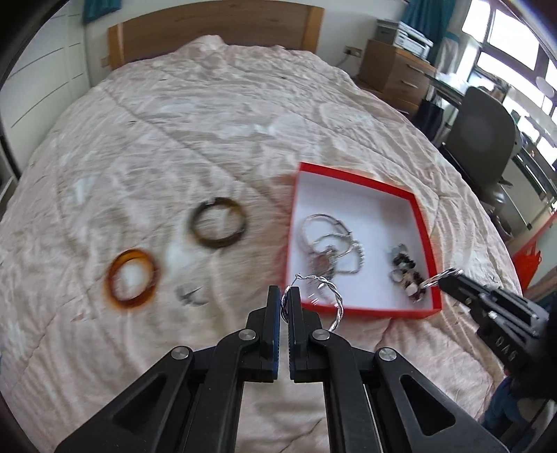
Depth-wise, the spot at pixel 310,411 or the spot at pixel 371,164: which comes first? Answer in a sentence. The nearer one is the spot at pixel 310,411.
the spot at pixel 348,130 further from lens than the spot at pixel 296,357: Yes
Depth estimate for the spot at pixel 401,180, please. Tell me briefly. Approximately 0.359 meters.
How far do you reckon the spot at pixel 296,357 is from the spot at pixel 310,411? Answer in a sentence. I get 0.153 meters.
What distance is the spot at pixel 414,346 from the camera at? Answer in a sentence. The spot at pixel 414,346 sits about 0.208 meters away.
